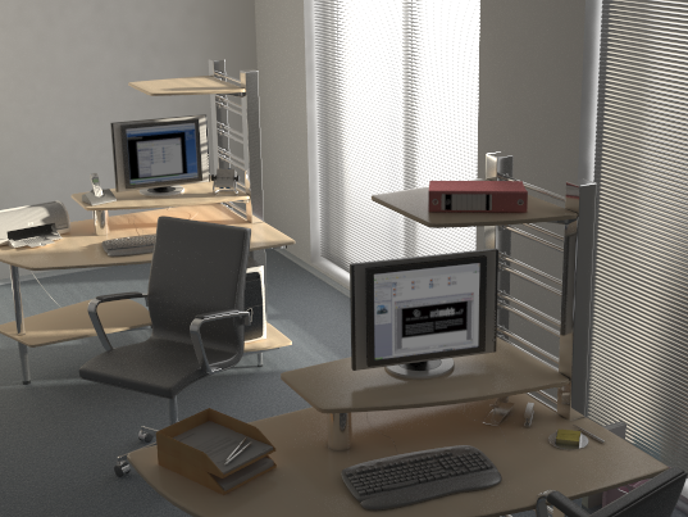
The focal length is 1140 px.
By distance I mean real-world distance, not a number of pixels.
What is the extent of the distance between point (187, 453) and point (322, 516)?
49 centimetres

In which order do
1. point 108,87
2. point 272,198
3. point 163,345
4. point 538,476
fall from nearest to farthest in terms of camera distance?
point 538,476, point 163,345, point 108,87, point 272,198

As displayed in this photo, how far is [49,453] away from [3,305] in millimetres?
2130

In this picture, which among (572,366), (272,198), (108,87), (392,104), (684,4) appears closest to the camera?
(572,366)

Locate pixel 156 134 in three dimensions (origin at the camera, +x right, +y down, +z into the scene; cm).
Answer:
(-100, -67, 614)

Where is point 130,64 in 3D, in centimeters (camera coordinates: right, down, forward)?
(-143, -129, 762)

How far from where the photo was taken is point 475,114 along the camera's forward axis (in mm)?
5809

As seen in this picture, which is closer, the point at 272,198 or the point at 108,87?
the point at 108,87

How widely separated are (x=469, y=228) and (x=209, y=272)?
158cm

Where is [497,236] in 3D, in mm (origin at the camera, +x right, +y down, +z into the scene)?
(561, -80, 4125)

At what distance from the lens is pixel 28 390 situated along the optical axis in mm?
5996

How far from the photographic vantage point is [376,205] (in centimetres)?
690

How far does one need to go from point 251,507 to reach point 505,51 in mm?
2789

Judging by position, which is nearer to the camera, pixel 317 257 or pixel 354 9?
pixel 354 9

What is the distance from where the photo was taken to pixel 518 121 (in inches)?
210

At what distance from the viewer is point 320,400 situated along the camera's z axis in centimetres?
372

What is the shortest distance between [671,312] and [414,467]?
167 centimetres

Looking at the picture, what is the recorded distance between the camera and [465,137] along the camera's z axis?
231 inches

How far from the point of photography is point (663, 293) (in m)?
4.73

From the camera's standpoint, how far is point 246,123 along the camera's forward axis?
6.10 metres

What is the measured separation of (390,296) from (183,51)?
14.6ft

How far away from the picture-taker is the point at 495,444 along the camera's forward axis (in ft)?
12.3

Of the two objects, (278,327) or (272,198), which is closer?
(278,327)
